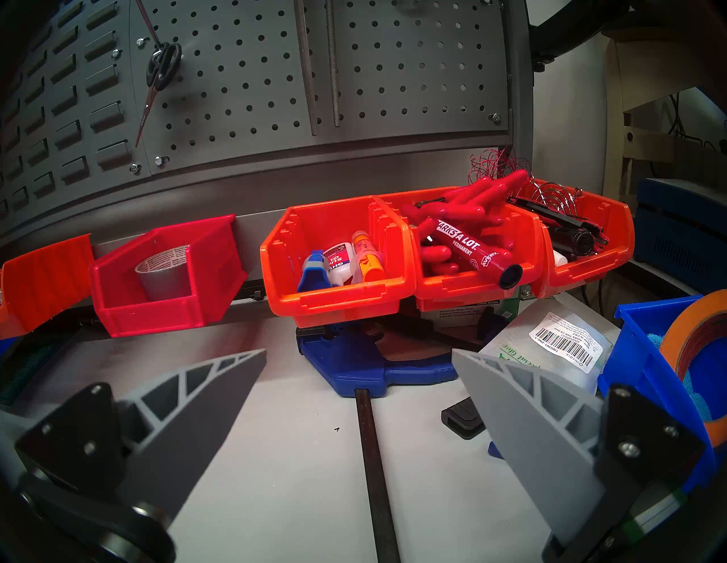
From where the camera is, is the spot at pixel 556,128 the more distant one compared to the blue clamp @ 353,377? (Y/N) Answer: Y.
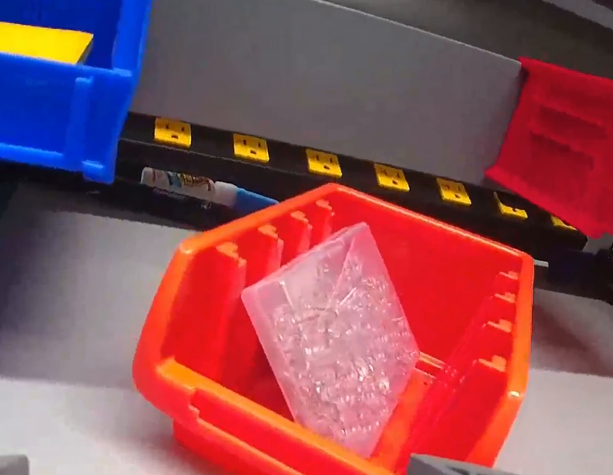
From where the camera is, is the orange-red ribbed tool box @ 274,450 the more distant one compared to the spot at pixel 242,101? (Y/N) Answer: N.
